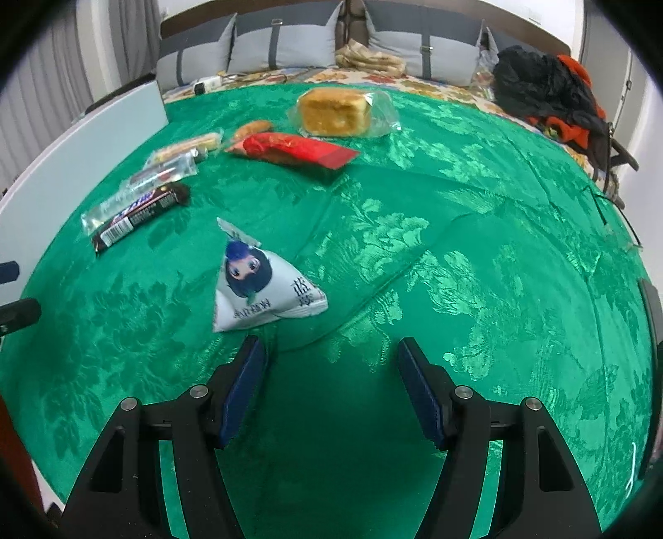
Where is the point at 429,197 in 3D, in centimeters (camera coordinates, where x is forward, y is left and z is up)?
(19.3, -8.3, 6.4)

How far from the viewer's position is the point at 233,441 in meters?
0.097

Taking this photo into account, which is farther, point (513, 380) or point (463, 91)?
point (463, 91)

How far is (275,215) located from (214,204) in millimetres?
59

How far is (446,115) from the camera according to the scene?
13.10 inches

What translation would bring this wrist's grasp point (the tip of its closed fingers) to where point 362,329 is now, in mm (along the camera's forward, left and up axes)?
(2, -17, 8)

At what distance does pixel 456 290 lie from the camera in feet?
0.470

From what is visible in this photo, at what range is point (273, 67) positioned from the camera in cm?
89.8

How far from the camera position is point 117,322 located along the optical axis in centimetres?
12.9

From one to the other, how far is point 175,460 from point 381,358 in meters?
0.102

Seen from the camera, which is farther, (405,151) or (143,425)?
(405,151)

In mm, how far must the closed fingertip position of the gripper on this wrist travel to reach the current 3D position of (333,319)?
14

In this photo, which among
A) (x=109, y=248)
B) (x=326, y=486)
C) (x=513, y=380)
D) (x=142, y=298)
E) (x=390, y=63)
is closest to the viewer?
(x=326, y=486)

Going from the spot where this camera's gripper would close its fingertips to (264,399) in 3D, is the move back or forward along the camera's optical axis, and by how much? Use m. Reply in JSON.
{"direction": "back", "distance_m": 0.019}

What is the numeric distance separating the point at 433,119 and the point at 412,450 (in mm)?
405

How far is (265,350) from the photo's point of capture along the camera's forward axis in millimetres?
122

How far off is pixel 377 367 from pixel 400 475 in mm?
56

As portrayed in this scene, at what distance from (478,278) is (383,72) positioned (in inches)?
41.89

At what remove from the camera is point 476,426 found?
5.6 cm

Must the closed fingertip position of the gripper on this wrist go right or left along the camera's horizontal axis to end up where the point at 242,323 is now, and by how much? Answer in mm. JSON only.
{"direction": "left", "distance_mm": 43}

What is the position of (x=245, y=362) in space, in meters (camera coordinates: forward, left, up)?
(0.092, 0.032, -0.034)

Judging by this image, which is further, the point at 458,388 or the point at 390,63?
the point at 390,63

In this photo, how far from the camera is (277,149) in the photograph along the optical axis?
19.9 cm

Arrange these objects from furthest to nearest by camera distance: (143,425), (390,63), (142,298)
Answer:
(390,63)
(142,298)
(143,425)

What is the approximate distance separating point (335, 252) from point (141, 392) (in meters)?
0.147

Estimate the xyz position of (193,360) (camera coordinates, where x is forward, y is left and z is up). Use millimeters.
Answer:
(119, 72, -46)

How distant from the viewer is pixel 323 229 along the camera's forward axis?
17.2 cm
